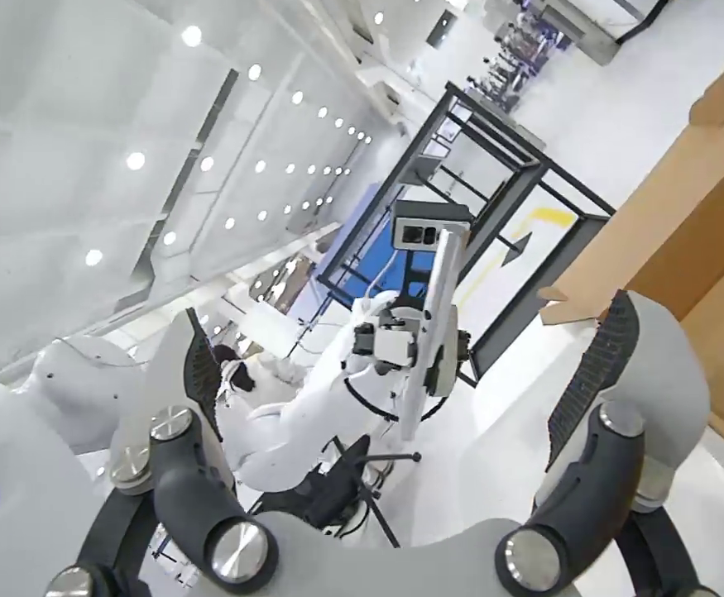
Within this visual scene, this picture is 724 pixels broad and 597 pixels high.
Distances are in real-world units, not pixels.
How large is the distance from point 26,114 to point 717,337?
393.3 centimetres

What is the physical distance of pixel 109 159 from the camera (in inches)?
144.04

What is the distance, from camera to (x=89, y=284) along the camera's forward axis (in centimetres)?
431.2

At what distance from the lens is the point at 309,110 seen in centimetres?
524.3

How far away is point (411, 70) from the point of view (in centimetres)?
502.4

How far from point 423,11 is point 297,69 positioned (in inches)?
69.97

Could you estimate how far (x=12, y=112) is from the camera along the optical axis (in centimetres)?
276.2

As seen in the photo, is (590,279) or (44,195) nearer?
(590,279)

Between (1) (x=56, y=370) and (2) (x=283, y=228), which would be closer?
(1) (x=56, y=370)

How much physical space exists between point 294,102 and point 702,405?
578.8 centimetres

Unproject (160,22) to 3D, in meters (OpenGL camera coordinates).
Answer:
(-1.665, 2.213, -3.194)

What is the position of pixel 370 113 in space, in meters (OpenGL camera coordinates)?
(-0.004, 2.498, -5.393)

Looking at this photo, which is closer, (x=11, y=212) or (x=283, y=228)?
(x=11, y=212)

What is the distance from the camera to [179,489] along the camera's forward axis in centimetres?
7.1

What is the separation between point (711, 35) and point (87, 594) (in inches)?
126.17

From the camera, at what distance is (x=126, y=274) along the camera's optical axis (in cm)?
444.5

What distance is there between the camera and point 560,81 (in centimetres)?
418.3
